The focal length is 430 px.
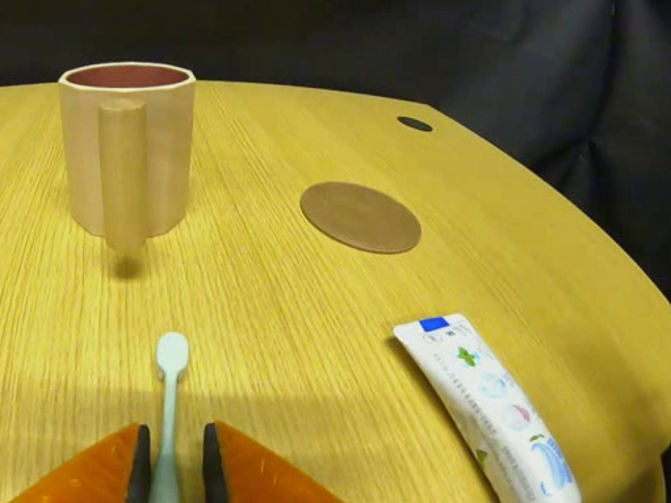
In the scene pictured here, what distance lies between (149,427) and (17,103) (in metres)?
0.455

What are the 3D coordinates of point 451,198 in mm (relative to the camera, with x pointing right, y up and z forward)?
(110, 54, 379)

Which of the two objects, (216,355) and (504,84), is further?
(504,84)

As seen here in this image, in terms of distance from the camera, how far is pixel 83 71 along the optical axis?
180 mm

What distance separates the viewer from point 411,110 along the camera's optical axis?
624mm

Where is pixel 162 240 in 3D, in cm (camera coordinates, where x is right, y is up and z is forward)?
(-9.7, 0.7, 22.3)

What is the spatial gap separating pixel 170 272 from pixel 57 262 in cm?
6.2

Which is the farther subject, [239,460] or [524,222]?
[524,222]

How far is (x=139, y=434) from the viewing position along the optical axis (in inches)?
4.59

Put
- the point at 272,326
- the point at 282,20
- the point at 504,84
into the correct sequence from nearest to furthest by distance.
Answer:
the point at 272,326
the point at 282,20
the point at 504,84

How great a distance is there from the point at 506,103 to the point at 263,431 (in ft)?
2.528

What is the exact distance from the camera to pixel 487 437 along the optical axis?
0.163m

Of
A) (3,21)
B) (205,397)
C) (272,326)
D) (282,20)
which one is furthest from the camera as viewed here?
(282,20)

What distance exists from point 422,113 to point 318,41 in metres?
0.199

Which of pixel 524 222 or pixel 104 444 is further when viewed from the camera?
pixel 524 222

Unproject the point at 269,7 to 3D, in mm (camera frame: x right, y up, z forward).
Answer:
(-56, 379, 486)

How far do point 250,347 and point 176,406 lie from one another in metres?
0.047

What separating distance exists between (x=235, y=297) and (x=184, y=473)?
0.338ft

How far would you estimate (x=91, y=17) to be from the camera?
0.392 meters

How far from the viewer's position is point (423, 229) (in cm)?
31.6

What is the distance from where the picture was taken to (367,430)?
165mm

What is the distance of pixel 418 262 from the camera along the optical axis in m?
0.278

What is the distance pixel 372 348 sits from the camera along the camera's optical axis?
20.4 centimetres
